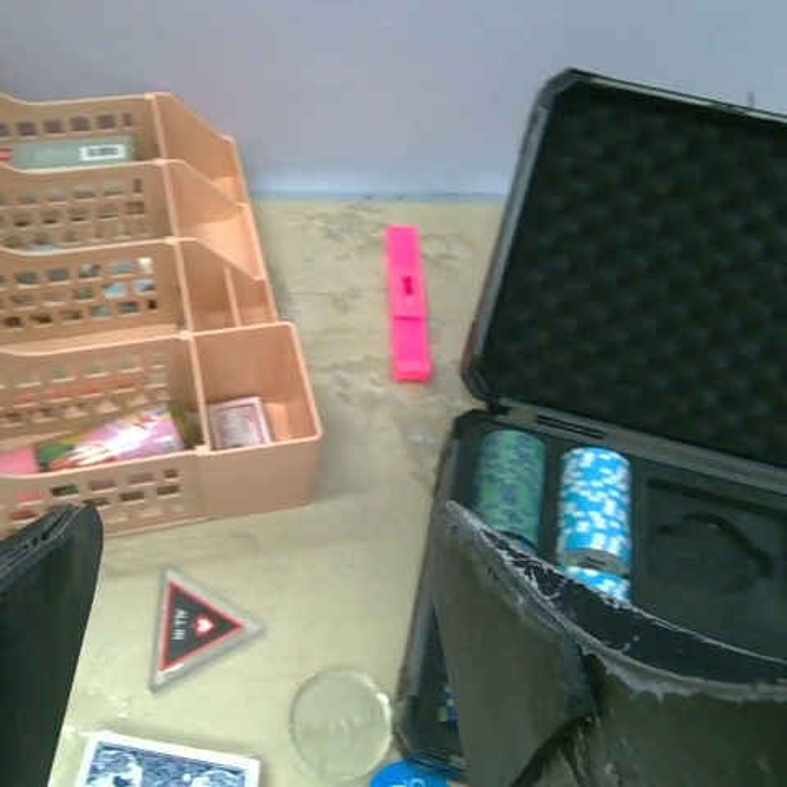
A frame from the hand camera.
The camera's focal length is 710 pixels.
Query: Suppose you drive the end effector forward by 180 millimeters. Would you still come up short of the case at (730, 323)?
Result: Yes
Query: Give me the side offset to the case, measured from the fingertips.
Result: 284 millimeters right
